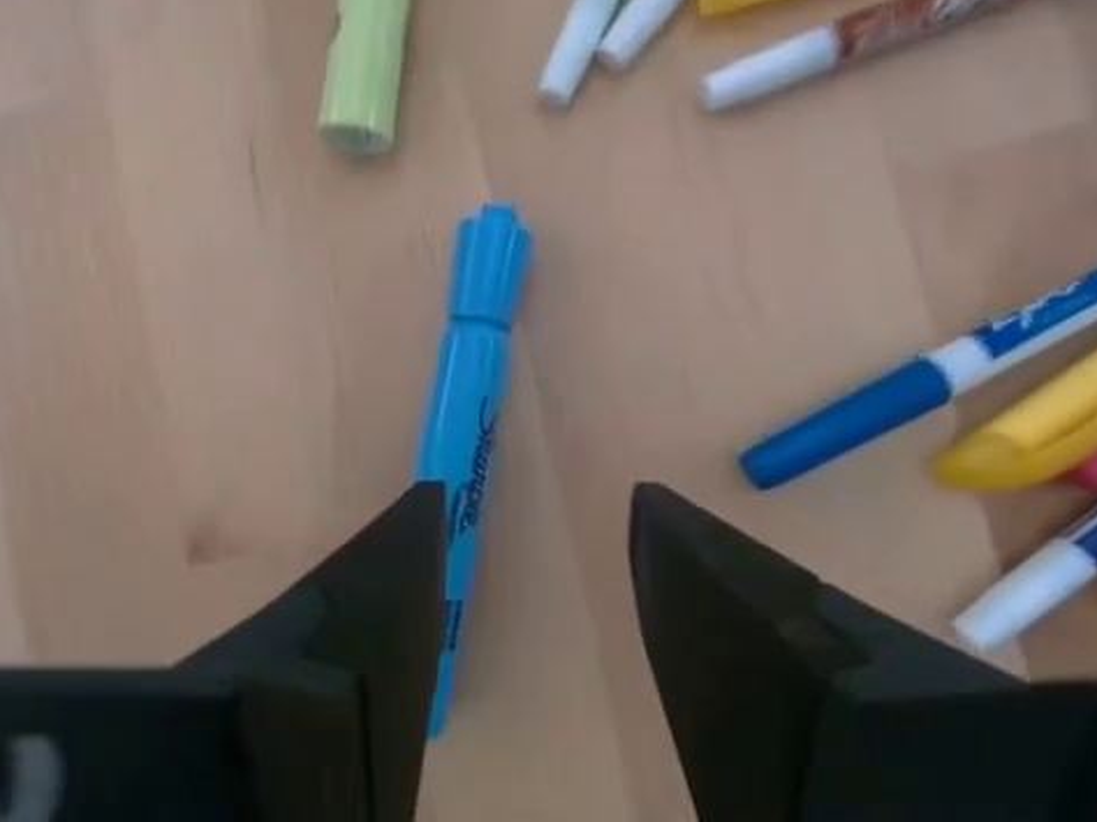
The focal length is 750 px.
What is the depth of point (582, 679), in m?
0.177
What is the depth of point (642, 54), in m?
0.184
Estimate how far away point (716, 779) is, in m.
0.082
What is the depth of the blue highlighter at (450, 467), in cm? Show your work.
True size ≈ 1.6 cm
Edge pixels: (417, 462), (486, 473)
Size in pixels = √((486 - 417)² + (473 - 462)²) = 70 px
Distance from the camera = focal length · true size / size in pixels = 750 · 1.6 / 70 = 17.1 cm
